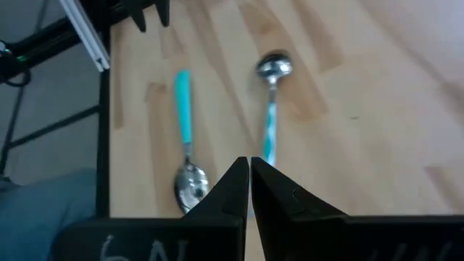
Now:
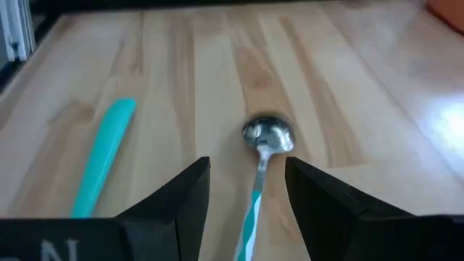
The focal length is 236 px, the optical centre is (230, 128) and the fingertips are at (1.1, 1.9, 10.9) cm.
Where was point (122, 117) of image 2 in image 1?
[185, 86]
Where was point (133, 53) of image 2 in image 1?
[172, 40]
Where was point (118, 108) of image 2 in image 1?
[180, 80]
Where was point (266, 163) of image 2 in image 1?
[275, 84]
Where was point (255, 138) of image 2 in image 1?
[265, 72]
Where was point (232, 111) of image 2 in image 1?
[249, 56]
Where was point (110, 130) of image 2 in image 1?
[182, 93]
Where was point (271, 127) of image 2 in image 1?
[275, 62]
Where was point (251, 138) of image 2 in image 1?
[262, 72]
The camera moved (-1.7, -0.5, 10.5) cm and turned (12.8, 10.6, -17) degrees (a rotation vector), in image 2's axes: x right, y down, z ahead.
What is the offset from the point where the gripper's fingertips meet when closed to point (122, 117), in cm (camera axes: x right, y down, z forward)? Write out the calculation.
Same point in image 1: (185, 86)
Lens distortion: small
With the camera's turn undone = (185, 86) rotated by (-12.8, -10.6, 17) degrees = (147, 120)
Disparity in x = 147 − 122 = 25 px
Pixels from centre = 147 − 230 = -83 px
Depth = (focal length × move right − pixels from centre × move ahead) ÷ disparity = (236 × (-1.7) − (-83) × 10.5) ÷ 25 = (-401.2 − (-871.5)) ÷ 25 = 470.3 ÷ 25 = 18.8 cm
Right of the camera = (x − centre x) × depth ÷ focal length = (122 − 230) × 18.8 ÷ 236 = -8.6 cm
Down from the camera = (y − centre y) × depth ÷ focal length = (117 − 128) × 18.8 ÷ 236 = -0.9 cm
Offset = (right, down, depth) − fingertips = (-8.6, -0.9, 18.8) − (1.1, 1.9, 10.9) = (-9.7, -2.8, 7.9) cm
Between the fingers? no
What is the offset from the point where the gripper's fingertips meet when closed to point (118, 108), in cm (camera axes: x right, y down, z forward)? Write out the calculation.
Same point in image 1: (180, 80)
Lens distortion: small
With the camera's turn undone = (180, 80) rotated by (-12.8, -10.6, 17) degrees = (144, 112)
Disparity in x = 144 − 118 = 26 px
Pixels from centre = 144 − 230 = -86 px
Depth = (focal length × move right − pixels from centre × move ahead) ÷ disparity = (236 × (-1.7) − (-86) × 10.5) ÷ 26 = (-401.2 − (-903)) ÷ 26 = 501.8 ÷ 26 = 19.3 cm
Right of the camera = (x − centre x) × depth ÷ focal length = (118 − 230) × 19.3 ÷ 236 = -9.2 cm
Down from the camera = (y − centre y) × depth ÷ focal length = (108 − 128) × 19.3 ÷ 236 = -1.6 cm
Offset = (right, down, depth) − fingertips = (-9.2, -1.6, 19.3) − (1.1, 1.9, 10.9) = (-10.3, -3.5, 8.4) cm
Between the fingers? no
